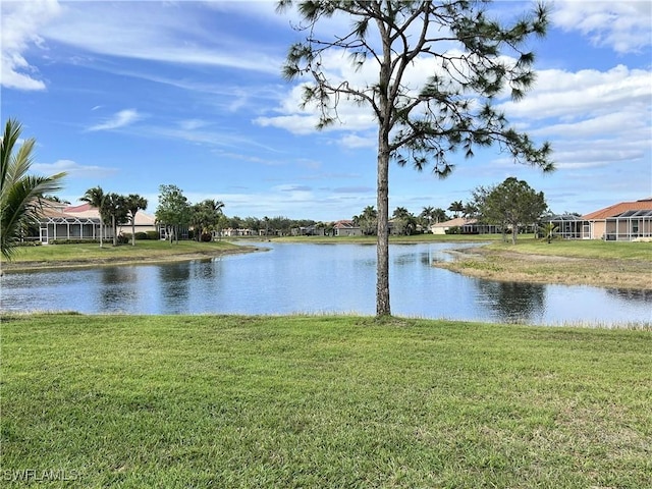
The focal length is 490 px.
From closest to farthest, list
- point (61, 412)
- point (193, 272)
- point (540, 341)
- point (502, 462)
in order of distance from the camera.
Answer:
point (502, 462) → point (61, 412) → point (540, 341) → point (193, 272)

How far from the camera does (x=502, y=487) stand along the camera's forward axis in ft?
10.6

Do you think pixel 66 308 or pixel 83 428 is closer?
pixel 83 428

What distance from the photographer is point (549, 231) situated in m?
57.6

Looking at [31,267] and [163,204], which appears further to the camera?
[163,204]

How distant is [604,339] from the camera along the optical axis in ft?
27.9

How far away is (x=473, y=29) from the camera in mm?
9414

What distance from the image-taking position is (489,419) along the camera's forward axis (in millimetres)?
4348

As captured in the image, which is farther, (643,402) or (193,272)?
(193,272)

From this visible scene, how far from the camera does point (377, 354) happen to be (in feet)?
22.8

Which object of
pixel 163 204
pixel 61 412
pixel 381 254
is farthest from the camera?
pixel 163 204

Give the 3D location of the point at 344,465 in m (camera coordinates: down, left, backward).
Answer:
(1.59, -0.14, -3.52)

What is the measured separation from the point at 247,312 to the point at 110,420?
506 inches

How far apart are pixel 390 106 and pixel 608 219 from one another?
5611 centimetres

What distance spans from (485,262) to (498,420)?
35749 millimetres

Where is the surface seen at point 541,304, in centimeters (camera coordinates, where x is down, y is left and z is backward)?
(240, -869, -1967)

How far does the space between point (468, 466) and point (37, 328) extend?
28.8 ft

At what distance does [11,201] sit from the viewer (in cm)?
725

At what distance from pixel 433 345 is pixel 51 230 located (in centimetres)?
5705

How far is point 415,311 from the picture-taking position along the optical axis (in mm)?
17688

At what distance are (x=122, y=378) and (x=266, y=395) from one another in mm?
1810

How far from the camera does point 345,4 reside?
9.42 m

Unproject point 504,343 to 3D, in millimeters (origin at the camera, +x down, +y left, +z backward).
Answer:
(1600, -2879, -7859)
